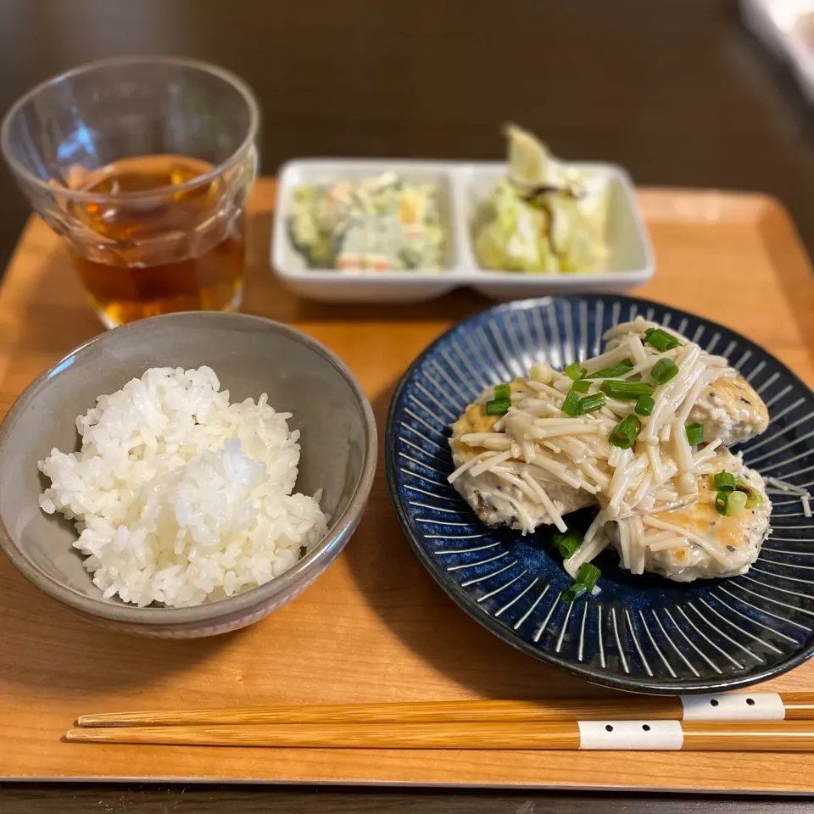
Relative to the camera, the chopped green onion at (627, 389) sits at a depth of 351 millimetres.
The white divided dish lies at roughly 448 millimetres from the camera.
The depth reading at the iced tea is 385 millimetres.
